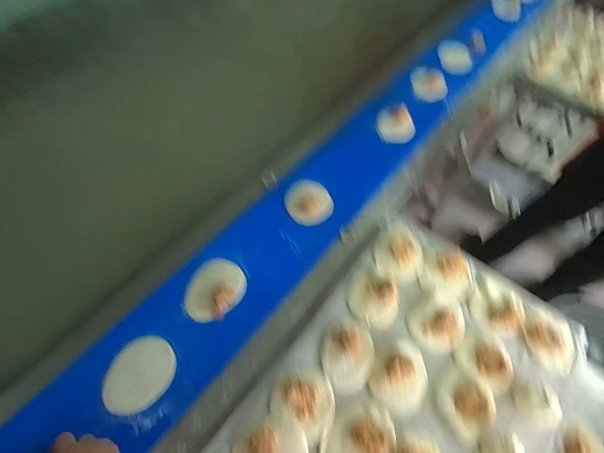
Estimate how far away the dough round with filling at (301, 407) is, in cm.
46.3
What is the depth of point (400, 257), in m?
0.57
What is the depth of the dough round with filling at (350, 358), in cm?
50.0
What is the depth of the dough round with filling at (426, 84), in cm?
90.7
